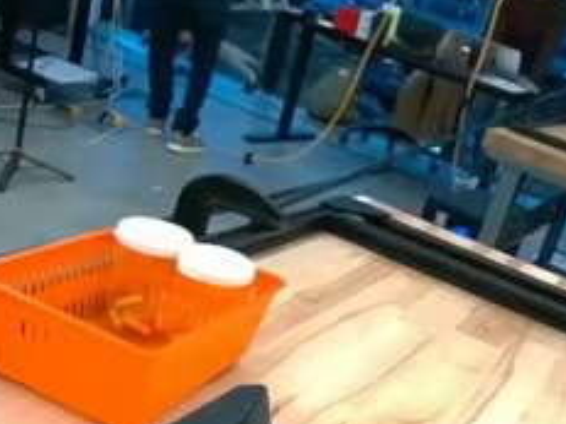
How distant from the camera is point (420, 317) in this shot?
26.25 inches

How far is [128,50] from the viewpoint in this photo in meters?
4.157

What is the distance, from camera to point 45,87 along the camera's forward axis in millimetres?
3833

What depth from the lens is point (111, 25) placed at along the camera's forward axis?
403.6cm

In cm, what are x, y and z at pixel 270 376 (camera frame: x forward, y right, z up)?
(50.7, -0.7, -10.5)

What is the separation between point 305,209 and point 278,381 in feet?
1.066

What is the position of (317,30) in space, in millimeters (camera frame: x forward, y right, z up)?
(3819, 176, 841)

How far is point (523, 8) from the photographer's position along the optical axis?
328.9 cm

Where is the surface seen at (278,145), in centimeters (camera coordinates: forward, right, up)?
(398.1, -0.8, 31.7)

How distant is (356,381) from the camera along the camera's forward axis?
1.729ft

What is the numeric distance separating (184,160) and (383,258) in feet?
10.291

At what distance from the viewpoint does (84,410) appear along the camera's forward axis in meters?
0.411

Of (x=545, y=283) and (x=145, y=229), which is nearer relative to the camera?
(x=145, y=229)

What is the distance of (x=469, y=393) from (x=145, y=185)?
9.819ft

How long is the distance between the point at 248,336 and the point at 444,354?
0.181m

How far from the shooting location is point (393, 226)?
0.852 meters

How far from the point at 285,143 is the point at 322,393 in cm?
349.8

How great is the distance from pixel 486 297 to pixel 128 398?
17.80 inches

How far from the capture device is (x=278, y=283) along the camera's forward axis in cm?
50.4
